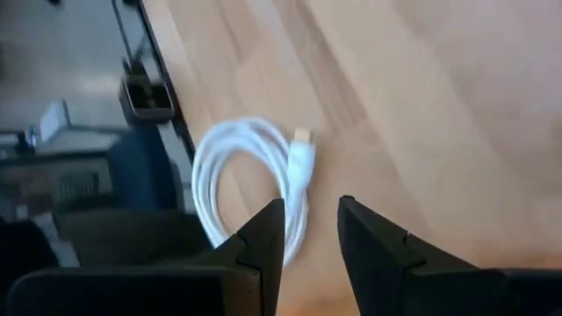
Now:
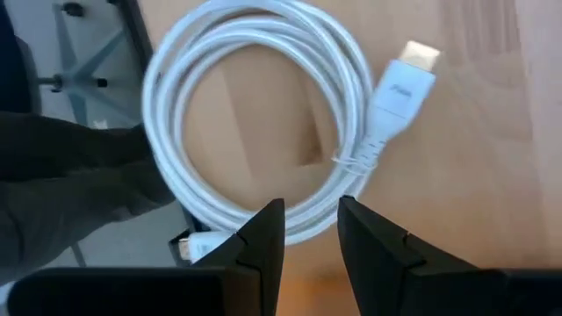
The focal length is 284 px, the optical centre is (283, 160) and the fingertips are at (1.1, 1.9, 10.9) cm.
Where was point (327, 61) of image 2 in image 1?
[269, 150]
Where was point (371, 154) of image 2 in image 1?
[296, 196]
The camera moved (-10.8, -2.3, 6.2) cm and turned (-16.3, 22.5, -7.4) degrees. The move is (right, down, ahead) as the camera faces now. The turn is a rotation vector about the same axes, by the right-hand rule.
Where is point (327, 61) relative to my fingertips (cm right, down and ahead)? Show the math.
In image 1: (269, 150)
Lens distortion: small
With the camera's turn undone = (269, 150) rotated by (16.3, -22.5, 7.4) degrees = (151, 49)
Disparity in x = 151 - 327 = -176 px
Pixels from centre = 151 - 283 = -132 px
Depth = (focal length · move right - pixels from centre · move ahead) / disparity = (284 · (-10.8) - (-132) · 6.2) / (-176) = (-3067.2 - (-818.4)) / (-176) = -2248.8 / (-176) = 12.8 cm
Right of the camera = (x - centre x) · depth / focal length = (327 - 283) · 12.8 / 284 = 2.0 cm
Down from the camera = (y - centre y) · depth / focal length = (61 - 160) · 12.8 / 284 = -4.5 cm
Offset = (right, down, depth) - fingertips = (2.0, -4.5, 12.8) - (1.1, 1.9, 10.9) = (0.9, -6.4, 1.9) cm
Between the fingers? no
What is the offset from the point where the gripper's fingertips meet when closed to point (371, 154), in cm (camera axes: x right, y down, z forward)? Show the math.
In image 1: (296, 196)
Lens distortion: small
With the camera's turn undone = (296, 196) rotated by (16.3, -22.5, 7.4) degrees = (180, 107)
Disparity in x = 180 - 371 = -191 px
Pixels from centre = 180 - 283 = -103 px
Depth = (focal length · move right - pixels from centre · move ahead) / disparity = (284 · (-10.8) - (-103) · 6.2) / (-191) = (-3067.2 - (-638.6)) / (-191) = -2428.6 / (-191) = 12.7 cm
Right of the camera = (x - centre x) · depth / focal length = (371 - 283) · 12.7 / 284 = 3.9 cm
Down from the camera = (y - centre y) · depth / focal length = (154 - 160) · 12.7 / 284 = -0.3 cm
Offset = (right, down, depth) - fingertips = (3.9, -0.3, 12.7) - (1.1, 1.9, 10.9) = (2.8, -2.2, 1.8) cm
Between the fingers? no
